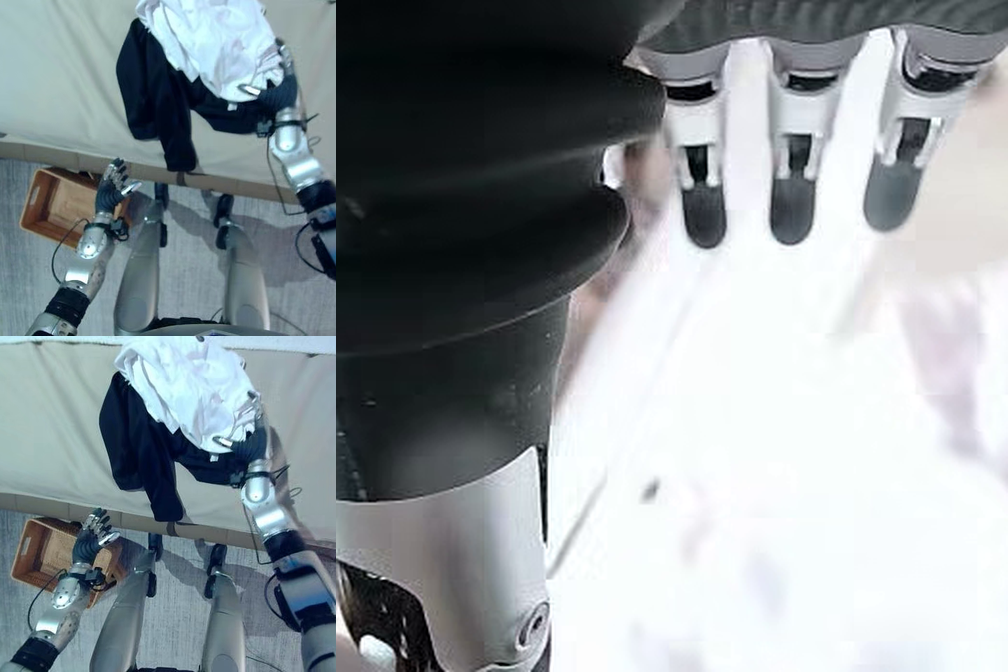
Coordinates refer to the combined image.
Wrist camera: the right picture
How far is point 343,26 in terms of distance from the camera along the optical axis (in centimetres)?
4.5

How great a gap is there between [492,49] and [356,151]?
13 mm

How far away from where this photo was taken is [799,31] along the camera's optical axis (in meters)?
0.10

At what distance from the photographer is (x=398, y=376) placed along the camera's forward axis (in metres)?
0.06

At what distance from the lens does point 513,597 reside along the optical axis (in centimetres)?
8.3

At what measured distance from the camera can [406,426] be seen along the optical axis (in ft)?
0.21

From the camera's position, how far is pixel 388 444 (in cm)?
6.6

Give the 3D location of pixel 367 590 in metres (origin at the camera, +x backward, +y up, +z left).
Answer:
(-0.077, -0.032, 0.038)

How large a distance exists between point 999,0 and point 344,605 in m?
0.13

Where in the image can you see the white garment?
(922, 557)

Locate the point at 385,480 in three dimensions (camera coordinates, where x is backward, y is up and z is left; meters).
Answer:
(-0.068, -0.016, 0.032)

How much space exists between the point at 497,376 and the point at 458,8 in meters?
0.03

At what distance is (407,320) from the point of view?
55 mm

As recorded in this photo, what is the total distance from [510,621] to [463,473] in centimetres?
2.8

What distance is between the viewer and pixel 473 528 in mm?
75
